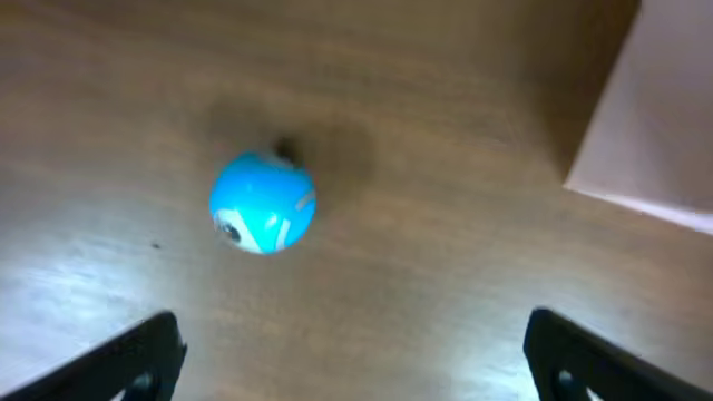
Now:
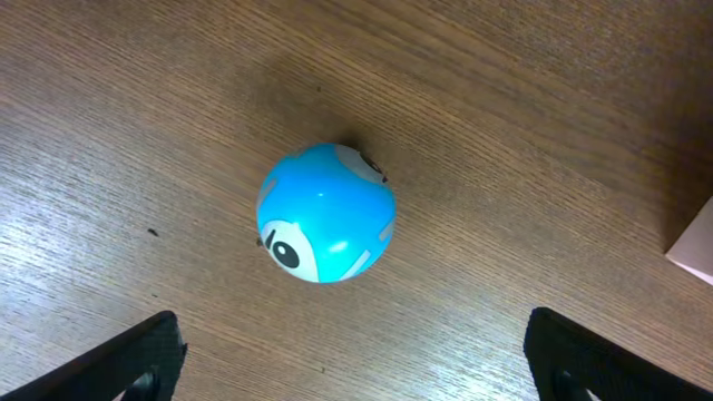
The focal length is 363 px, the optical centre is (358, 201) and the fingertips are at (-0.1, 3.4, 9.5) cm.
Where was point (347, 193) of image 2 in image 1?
[264, 180]
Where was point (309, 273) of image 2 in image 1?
[250, 244]
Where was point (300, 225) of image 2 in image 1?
[238, 210]
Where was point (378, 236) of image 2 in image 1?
[294, 207]
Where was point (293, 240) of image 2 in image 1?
[234, 221]
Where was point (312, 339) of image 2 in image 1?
[289, 309]
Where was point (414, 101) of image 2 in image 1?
[323, 108]
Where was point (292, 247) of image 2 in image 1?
[234, 227]
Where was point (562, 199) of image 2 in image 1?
[462, 158]
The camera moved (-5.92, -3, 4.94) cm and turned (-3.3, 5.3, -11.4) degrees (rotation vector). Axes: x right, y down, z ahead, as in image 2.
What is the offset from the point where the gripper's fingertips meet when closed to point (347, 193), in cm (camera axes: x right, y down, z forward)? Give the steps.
In image 1: (264, 180)
Lens distortion: small
Corrected for the turn = (264, 180) rotated by (3.3, -5.3, 11.4) degrees = (235, 136)
Parallax in x = 235 - 347 = -112 px
Pixels from centre = 235 - 358 = -123 px
Depth = (focal length * move right - pixels from centre * move ahead) / parallax = (363 * (-5.92) - (-123) * 4.94) / (-112) = (-2148.96 - (-607.62)) / (-112) = -1541.34 / (-112) = 13.8 cm
Right of the camera = (x - centre x) * depth / focal length = (347 - 358) * 13.8 / 363 = -0.4 cm
Down from the camera = (y - centre y) * depth / focal length = (193 - 201) * 13.8 / 363 = -0.3 cm
From the fingertips = (right, down, depth) - fingertips = (-0.4, -0.3, 13.8) - (-0.1, 3.4, 9.5) = (-0.3, -3.7, 4.3) cm
Between the fingers? no
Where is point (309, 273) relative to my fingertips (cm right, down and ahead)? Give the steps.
In image 1: (250, 244)
Lens distortion: small
Corrected for the turn = (250, 244) rotated by (3.3, -5.3, 11.4) degrees = (208, 198)
Parallax in x = 208 - 309 = -101 px
Pixels from centre = 208 - 358 = -150 px
Depth = (focal length * move right - pixels from centre * move ahead) / parallax = (363 * (-5.92) - (-150) * 4.94) / (-101) = (-2148.96 - (-741)) / (-101) = -1407.96 / (-101) = 13.9 cm
Right of the camera = (x - centre x) * depth / focal length = (309 - 358) * 13.9 / 363 = -1.9 cm
Down from the camera = (y - centre y) * depth / focal length = (273 - 201) * 13.9 / 363 = 2.8 cm
From the fingertips = (right, down, depth) - fingertips = (-1.9, 2.8, 13.9) - (-0.1, 3.4, 9.5) = (-1.8, -0.6, 4.4) cm
Between the fingers? no
